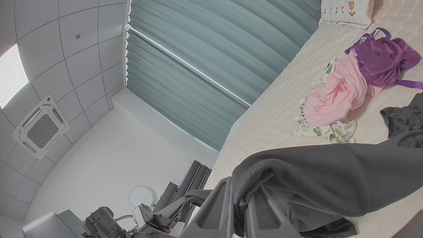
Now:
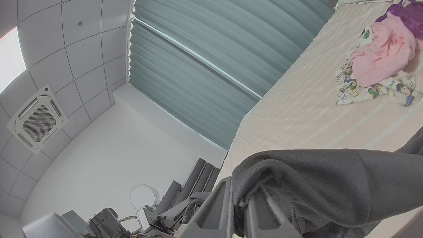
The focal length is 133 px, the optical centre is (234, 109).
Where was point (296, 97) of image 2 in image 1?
[271, 116]
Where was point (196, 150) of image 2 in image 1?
[191, 152]
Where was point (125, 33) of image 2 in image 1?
[122, 42]
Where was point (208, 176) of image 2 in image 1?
[203, 176]
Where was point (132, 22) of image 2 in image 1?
[128, 31]
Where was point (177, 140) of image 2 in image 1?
[173, 143]
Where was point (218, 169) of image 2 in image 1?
[211, 171]
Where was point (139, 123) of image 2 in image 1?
[137, 127]
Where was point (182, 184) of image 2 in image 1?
[179, 185]
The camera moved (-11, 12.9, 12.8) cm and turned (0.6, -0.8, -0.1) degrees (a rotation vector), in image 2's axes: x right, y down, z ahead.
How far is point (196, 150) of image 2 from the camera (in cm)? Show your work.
Match in image 1: (191, 152)
Lens distortion: small
Corrected for the turn = (191, 152) rotated by (-0.6, 0.8, 0.1) degrees = (193, 153)
Shift in x = 193 - 196 = -3 px, too small to triangulate
Depth ≈ 259.0 cm
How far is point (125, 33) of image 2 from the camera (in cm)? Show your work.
Match in image 1: (122, 42)
Lens distortion: too large to triangulate
Depth ≈ 181.1 cm
